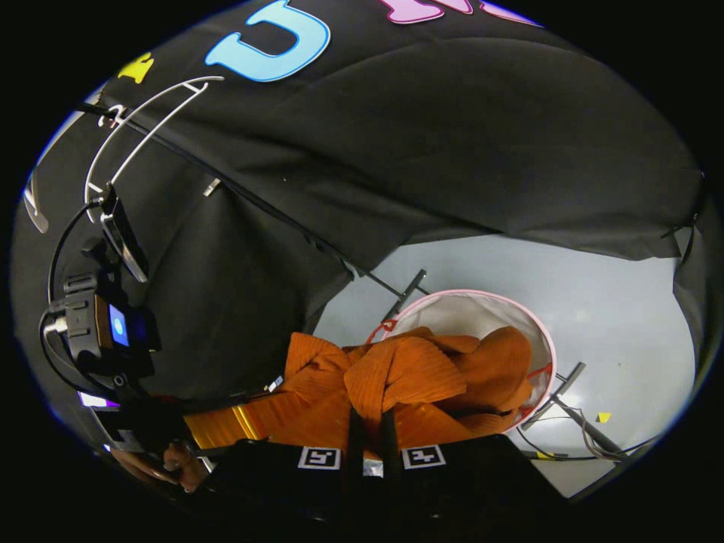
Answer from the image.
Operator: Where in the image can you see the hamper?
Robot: (471, 302)
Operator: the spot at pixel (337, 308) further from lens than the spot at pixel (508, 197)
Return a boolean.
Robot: true
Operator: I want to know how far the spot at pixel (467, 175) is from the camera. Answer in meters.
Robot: 0.541 meters
